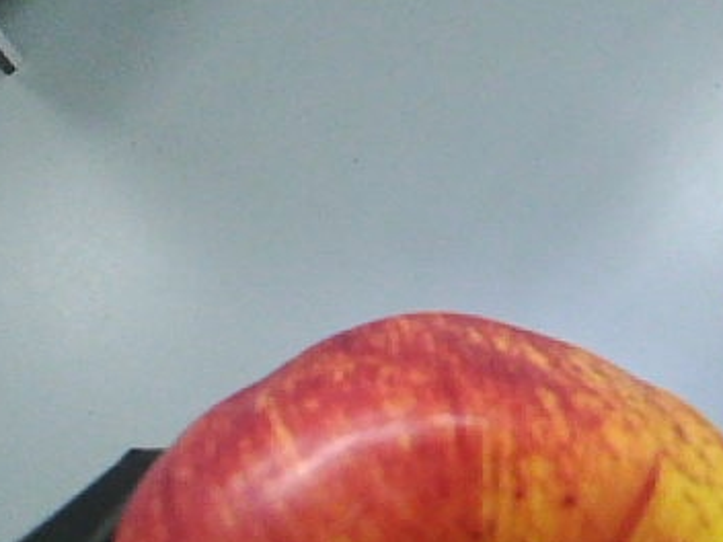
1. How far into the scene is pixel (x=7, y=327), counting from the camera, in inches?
Its depth is about 55.6 in.
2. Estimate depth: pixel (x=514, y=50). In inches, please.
Pixel (x=514, y=50) sits about 56.5 in away.
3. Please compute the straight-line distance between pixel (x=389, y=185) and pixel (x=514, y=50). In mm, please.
Close to 275 mm.
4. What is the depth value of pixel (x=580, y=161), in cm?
That's 132.8 cm.
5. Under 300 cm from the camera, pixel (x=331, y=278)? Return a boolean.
true
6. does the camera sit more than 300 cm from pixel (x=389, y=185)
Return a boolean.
false
